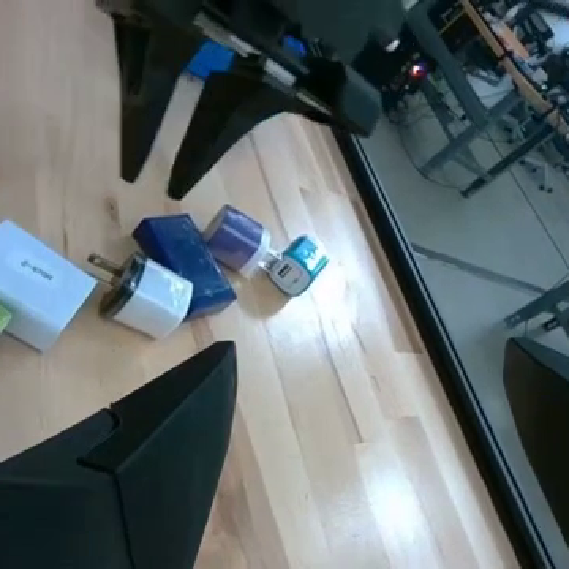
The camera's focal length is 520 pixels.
What side-to-side motion aligns the claw with the white charger located at [146, 301]?
Answer: Left: 10.1 cm
How far does the hand have to reach forward to get level with the white charger located at [146, 301]?
Answer: 12.8 cm
